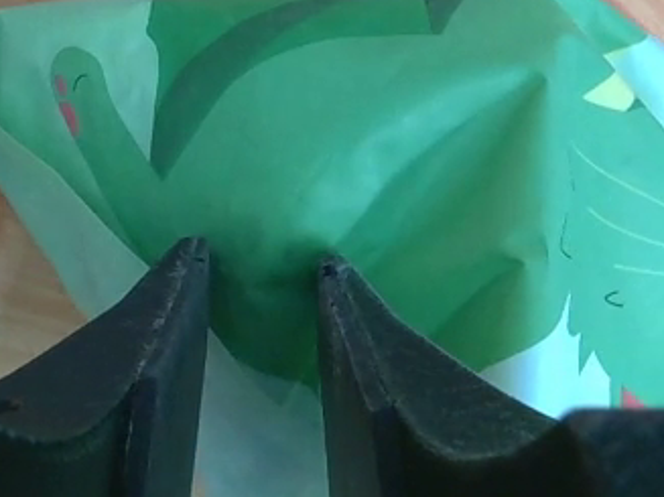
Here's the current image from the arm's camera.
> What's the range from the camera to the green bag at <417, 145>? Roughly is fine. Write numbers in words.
fourteen centimetres
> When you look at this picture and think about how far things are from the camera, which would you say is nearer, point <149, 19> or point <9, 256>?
point <149, 19>
